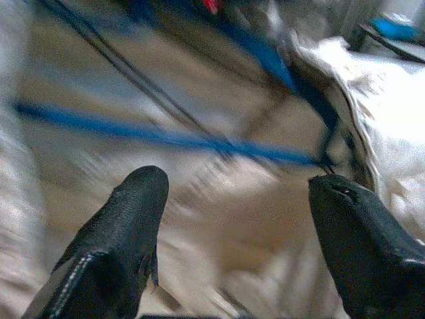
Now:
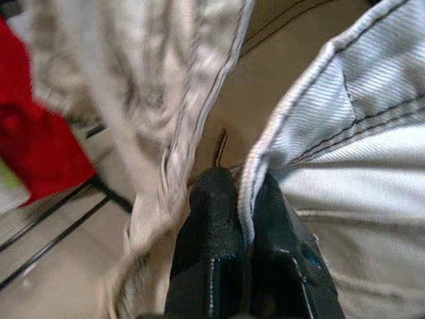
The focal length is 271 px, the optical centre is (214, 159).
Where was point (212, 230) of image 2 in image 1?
on the gripper
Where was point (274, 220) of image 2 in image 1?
on the gripper
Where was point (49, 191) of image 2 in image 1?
out of view
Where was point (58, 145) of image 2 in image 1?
out of view
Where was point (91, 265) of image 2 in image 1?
out of view
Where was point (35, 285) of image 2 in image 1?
out of view
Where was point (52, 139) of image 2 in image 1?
out of view
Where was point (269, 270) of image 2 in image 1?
on the gripper
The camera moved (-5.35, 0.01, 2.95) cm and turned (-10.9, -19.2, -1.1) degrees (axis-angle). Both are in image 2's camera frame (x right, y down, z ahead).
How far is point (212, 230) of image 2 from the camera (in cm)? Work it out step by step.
Match in image 1: it moves with the camera, so can't triangulate
Estimated depth ~ 6.1 cm
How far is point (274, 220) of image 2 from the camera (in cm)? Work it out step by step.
Match in image 1: it moves with the camera, so can't triangulate
Estimated depth ~ 6.4 cm
